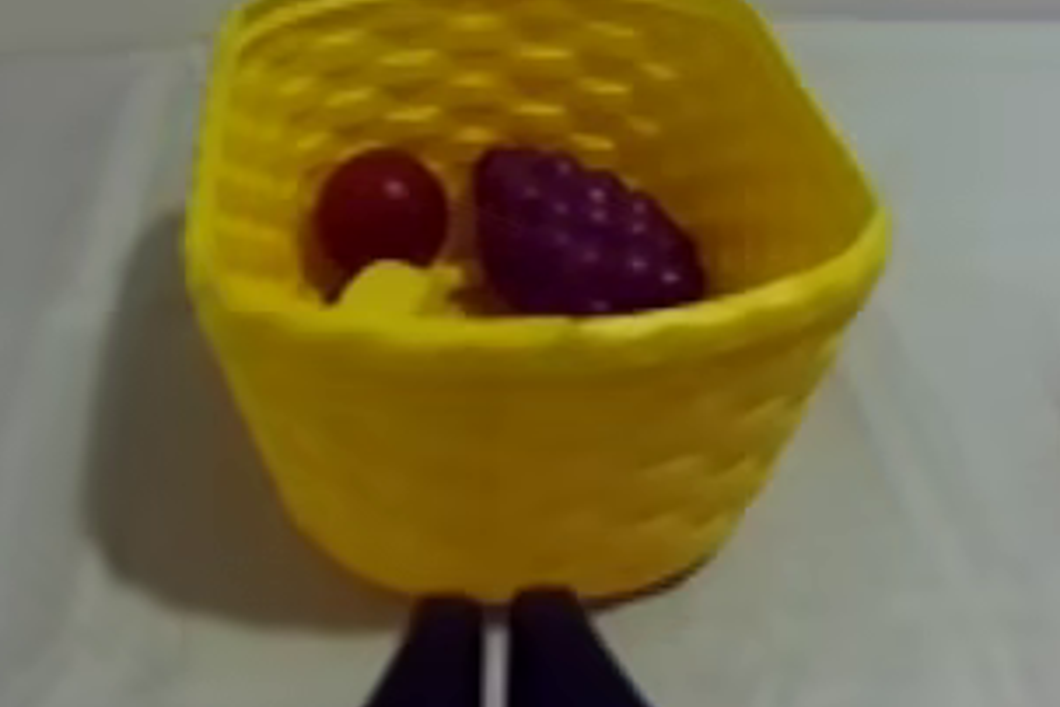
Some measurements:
Q: distance between the yellow basket at x=509, y=449 and the small red fruit at x=379, y=218?

18.3 cm.

Planning a pinch grasp: is the small red fruit at x=379, y=218 narrower than the 10 cm finger gap?

Yep.

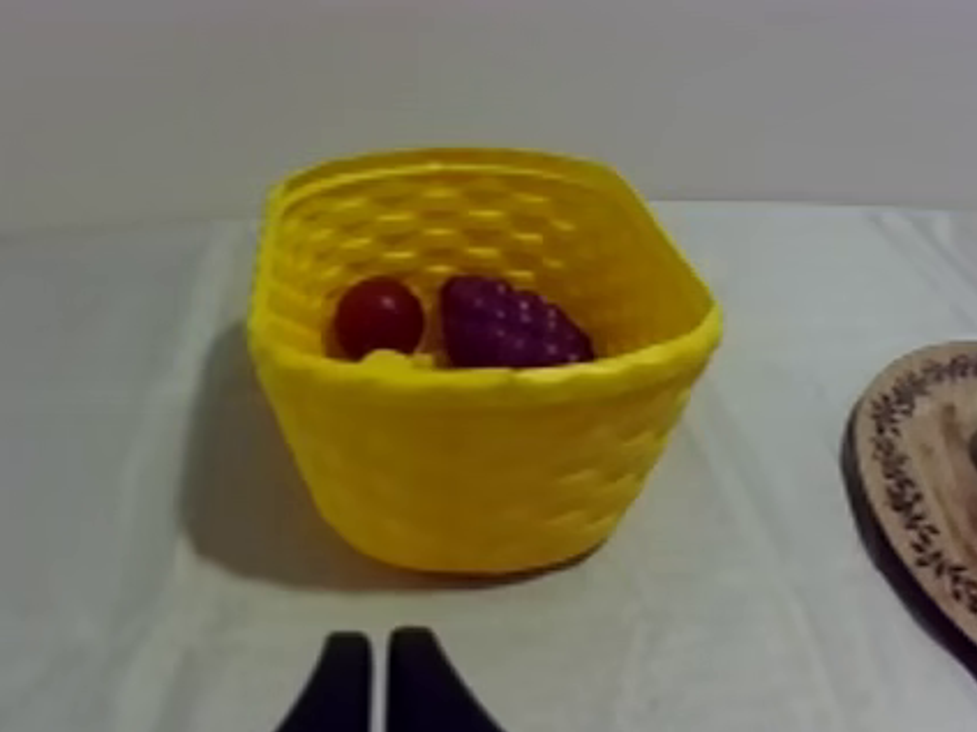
Q: distance between the small red fruit at x=377, y=308 and the yellow basket at x=474, y=469?

18.6 cm.

Planning a pinch grasp: is the yellow basket narrower than the 10 cm finger gap?

Nope.

